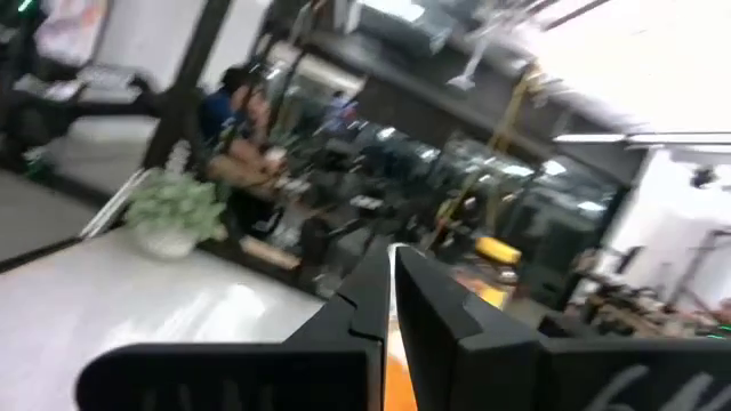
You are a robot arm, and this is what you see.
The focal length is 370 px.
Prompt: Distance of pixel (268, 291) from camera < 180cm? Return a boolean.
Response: True

